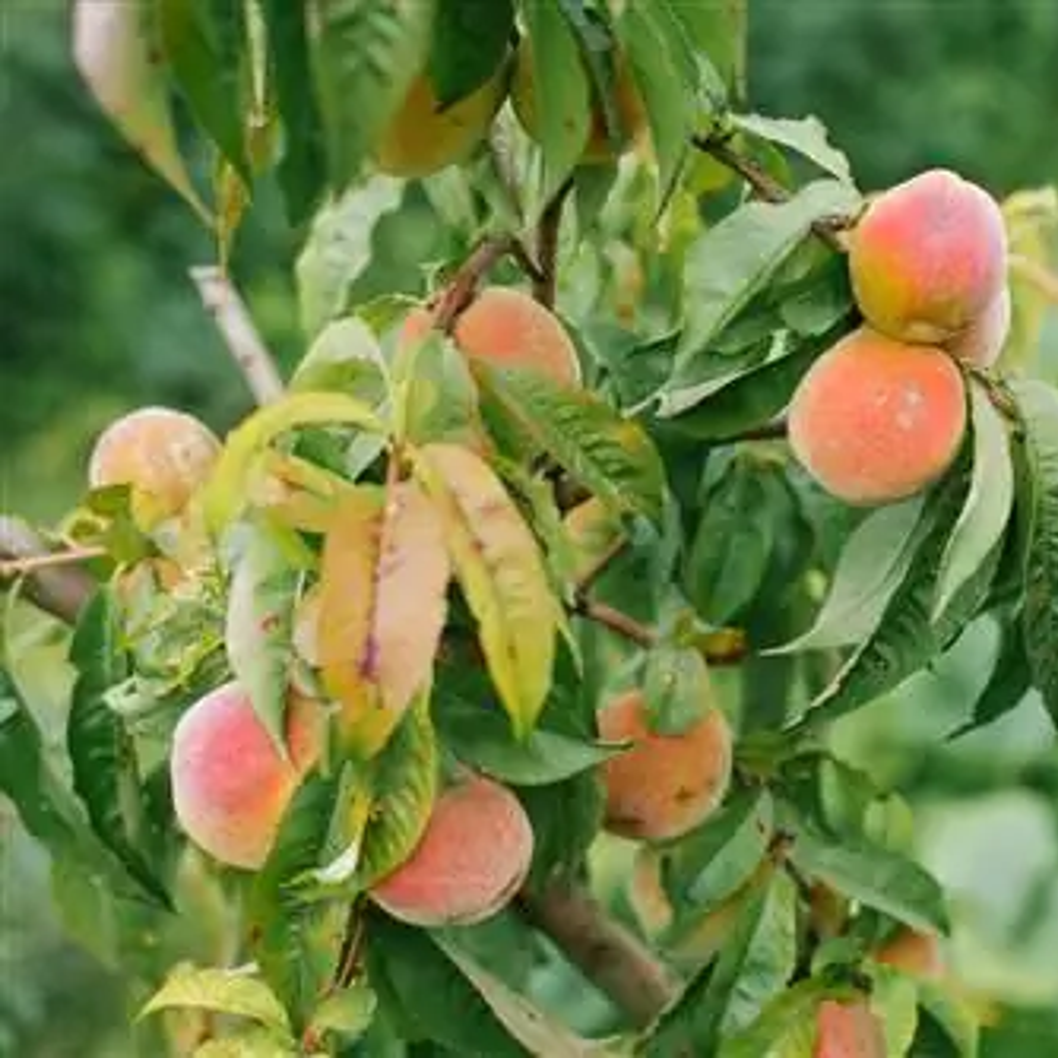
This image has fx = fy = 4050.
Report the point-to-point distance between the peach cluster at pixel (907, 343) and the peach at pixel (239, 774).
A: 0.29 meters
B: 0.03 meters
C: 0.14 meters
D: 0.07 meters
A
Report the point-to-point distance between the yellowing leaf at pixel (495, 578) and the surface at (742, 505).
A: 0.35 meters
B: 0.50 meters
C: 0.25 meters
A
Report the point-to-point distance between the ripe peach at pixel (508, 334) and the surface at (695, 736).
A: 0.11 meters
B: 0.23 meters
B
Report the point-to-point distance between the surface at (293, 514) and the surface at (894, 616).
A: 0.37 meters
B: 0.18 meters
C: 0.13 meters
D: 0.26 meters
D
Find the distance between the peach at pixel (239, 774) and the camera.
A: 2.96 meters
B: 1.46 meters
B
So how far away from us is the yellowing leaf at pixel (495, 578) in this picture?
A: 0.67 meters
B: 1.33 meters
B
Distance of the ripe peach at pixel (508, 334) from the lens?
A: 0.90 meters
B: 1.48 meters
B
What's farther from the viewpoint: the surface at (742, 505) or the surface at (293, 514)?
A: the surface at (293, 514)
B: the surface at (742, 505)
B
